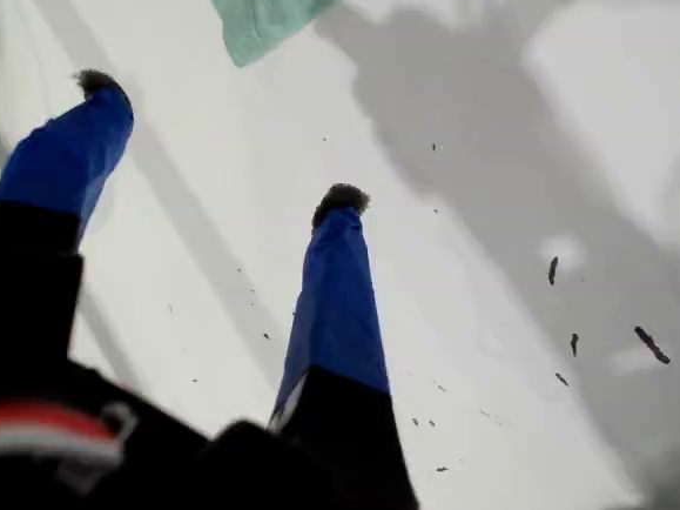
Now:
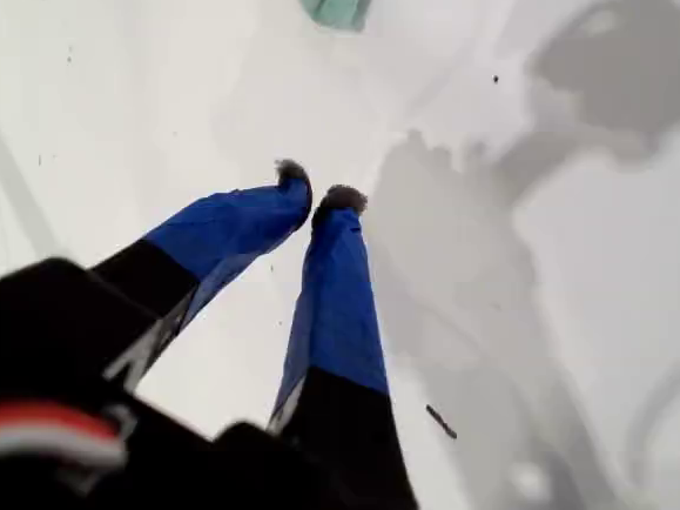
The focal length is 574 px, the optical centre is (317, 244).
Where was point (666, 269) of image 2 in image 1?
out of view
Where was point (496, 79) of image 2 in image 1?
out of view
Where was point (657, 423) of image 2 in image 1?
out of view
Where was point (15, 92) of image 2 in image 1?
out of view
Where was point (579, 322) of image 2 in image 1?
out of view
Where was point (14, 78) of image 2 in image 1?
out of view
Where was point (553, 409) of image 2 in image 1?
out of view
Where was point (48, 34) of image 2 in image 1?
out of view
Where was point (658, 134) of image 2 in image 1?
out of view
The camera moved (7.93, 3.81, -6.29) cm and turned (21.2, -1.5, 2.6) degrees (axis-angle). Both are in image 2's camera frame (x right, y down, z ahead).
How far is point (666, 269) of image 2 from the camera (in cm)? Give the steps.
Same point in image 1: out of view, so can't triangulate
Estimated depth ≈ 18.4 cm
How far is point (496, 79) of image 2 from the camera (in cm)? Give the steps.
Same point in image 1: out of view, so can't triangulate
Estimated depth ≈ 21.0 cm
